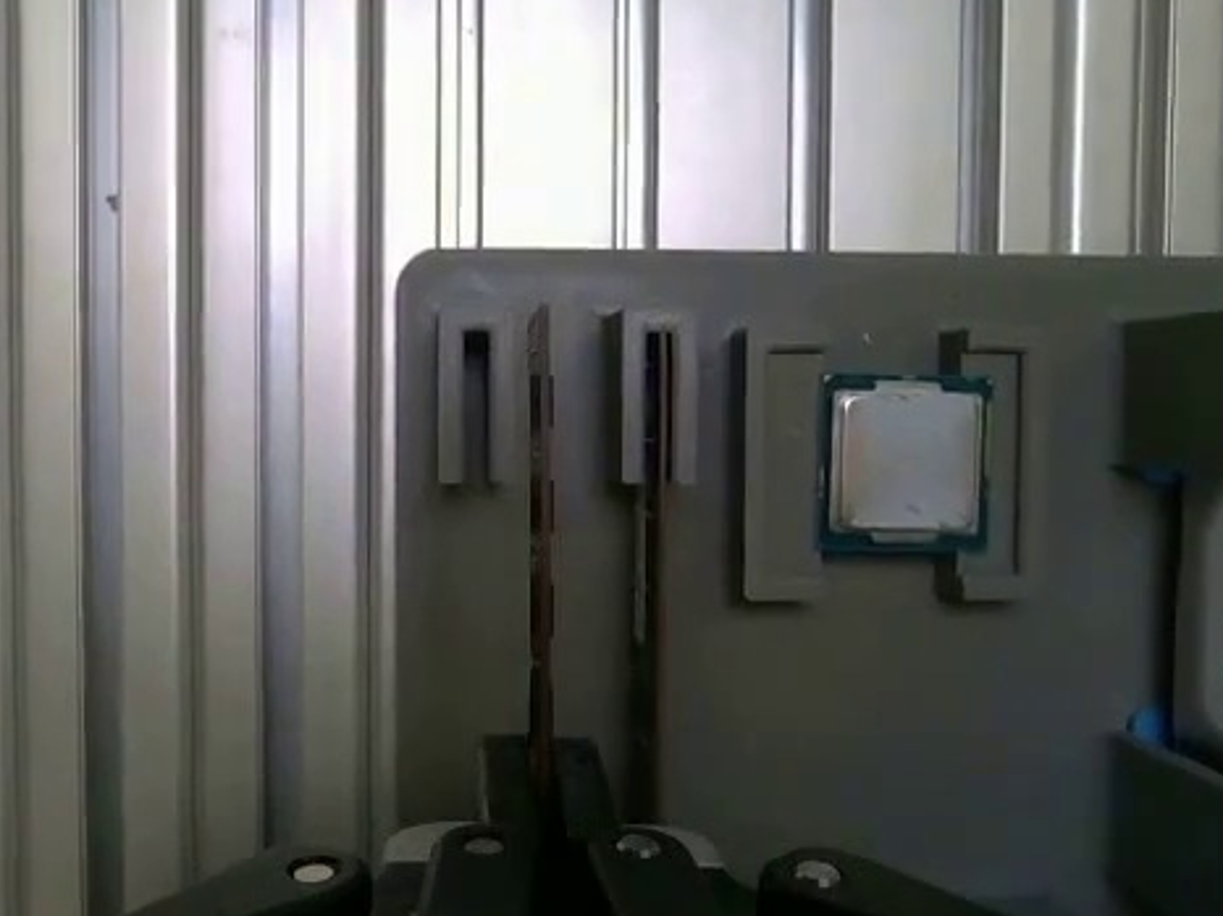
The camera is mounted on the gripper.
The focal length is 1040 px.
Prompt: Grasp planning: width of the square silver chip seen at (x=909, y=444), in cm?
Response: 3.3 centimeters

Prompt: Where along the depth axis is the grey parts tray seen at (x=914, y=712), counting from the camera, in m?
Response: 0.229 meters

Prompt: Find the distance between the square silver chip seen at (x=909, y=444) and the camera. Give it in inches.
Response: 8.5 inches

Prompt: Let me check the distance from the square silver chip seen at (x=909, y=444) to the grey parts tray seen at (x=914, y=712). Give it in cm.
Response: 6.2 centimeters

